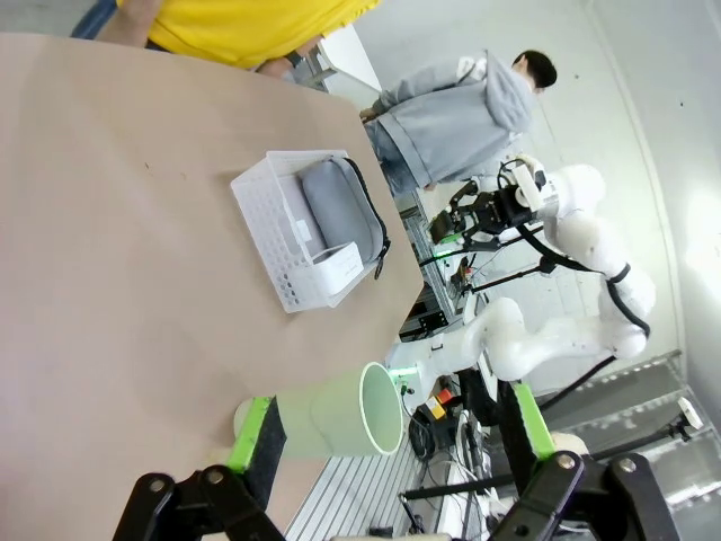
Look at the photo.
Q1. Depth estimate for the spot at column 702, row 160, please. Reply in plain English.
A1. From where the picture was taken, the spot at column 702, row 160 is about 2.12 meters away.

Q2. what is distance between the spot at column 526, row 504 and the spot at column 284, row 41
Reply in plain English.
A2. The direct distance between the spot at column 526, row 504 and the spot at column 284, row 41 works out to 0.73 meters.

Q3. Find out if the spot at column 646, row 97 is farther than 1.5 meters from the camera
True or false?
A3. True

Q4. Checking: how far is the spot at column 526, row 504 from my camera right now? Reply in plain English.
A4. The photo places the spot at column 526, row 504 at a depth of 0.08 meters.

Q5. The spot at column 521, row 198: how much farther than the spot at column 126, row 76? Reply in plain English.
A5. The camera's distance to the spot at column 521, row 198 is greater than its distance to the spot at column 126, row 76 by 0.26 meters.

